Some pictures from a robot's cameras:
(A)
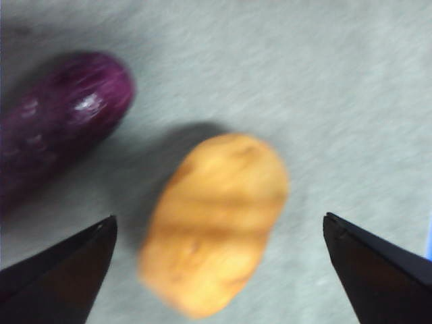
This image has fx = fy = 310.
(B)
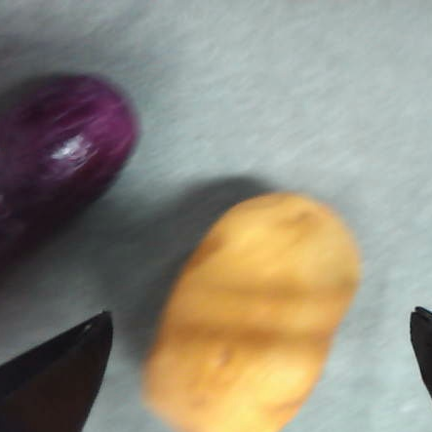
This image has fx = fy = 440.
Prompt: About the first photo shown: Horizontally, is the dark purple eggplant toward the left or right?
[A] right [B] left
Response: B

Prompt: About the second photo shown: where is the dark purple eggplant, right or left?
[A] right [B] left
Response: B

